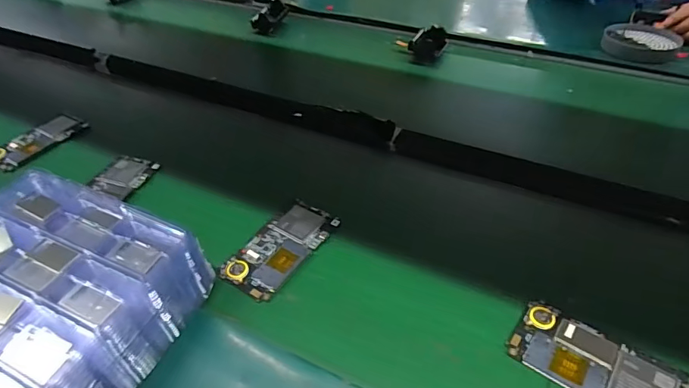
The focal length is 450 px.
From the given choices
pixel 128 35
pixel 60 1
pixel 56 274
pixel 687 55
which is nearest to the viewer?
pixel 56 274

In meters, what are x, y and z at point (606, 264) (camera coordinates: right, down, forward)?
(0.348, 0.094, 0.600)

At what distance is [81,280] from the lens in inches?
14.09

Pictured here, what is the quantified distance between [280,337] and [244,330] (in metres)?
0.033

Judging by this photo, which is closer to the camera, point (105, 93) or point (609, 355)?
point (609, 355)

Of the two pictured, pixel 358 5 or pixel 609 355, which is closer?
pixel 609 355

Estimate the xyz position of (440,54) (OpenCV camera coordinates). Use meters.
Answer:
(0.160, -0.233, 0.755)

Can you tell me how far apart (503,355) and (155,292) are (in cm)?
28.2

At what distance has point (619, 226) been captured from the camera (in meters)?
0.590

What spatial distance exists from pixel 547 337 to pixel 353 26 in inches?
26.44

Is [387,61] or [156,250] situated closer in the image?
[156,250]

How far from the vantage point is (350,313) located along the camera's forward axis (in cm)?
39.5

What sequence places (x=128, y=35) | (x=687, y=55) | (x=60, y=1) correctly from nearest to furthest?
1. (x=687, y=55)
2. (x=128, y=35)
3. (x=60, y=1)

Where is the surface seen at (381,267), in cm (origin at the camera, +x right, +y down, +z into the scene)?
(3.4, 7.0, 42.3)

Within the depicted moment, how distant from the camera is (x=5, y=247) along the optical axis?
1.230 feet

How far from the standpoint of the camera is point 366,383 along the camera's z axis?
341 millimetres

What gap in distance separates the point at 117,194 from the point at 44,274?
183 millimetres

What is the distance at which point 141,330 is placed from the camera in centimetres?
34.2

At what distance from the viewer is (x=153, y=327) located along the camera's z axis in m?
0.354

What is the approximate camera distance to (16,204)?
408 mm

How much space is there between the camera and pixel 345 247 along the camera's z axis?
450mm

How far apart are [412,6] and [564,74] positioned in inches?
25.57

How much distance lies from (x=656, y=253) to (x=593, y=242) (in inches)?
2.80
